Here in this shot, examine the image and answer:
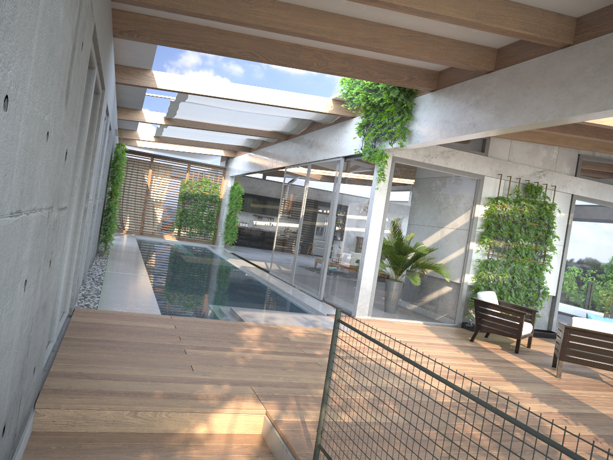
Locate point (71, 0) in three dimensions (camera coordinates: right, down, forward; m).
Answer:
(-1.04, -1.01, 2.34)

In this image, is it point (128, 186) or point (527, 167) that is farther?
point (128, 186)

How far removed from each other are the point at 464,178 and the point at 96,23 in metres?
6.84

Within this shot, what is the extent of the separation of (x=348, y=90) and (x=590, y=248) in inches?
219

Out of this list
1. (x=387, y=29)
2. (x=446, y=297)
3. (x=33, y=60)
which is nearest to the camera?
(x=33, y=60)

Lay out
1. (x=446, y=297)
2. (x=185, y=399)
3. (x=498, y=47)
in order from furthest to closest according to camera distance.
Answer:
(x=446, y=297) → (x=498, y=47) → (x=185, y=399)

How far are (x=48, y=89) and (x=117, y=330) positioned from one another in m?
3.75

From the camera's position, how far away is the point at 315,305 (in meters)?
9.34

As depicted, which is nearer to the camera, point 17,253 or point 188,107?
point 17,253

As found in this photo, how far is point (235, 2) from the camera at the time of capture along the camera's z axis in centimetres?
507

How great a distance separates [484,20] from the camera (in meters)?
4.68

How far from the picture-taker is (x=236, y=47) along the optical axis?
627cm

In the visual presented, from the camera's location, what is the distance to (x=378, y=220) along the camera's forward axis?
851 cm

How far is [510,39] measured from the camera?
5.75m

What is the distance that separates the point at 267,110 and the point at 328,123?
56.4 inches

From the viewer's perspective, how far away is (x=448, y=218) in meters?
9.01

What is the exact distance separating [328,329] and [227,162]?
14.9 metres

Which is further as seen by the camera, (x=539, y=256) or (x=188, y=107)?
(x=188, y=107)

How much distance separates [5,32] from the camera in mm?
1320

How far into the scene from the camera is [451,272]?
9086 millimetres

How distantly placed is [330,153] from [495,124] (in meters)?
4.93

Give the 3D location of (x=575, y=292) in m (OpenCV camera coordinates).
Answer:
(5.08, 1.18, 10.03)

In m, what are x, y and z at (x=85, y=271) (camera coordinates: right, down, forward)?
(-3.20, 0.60, 7.71)
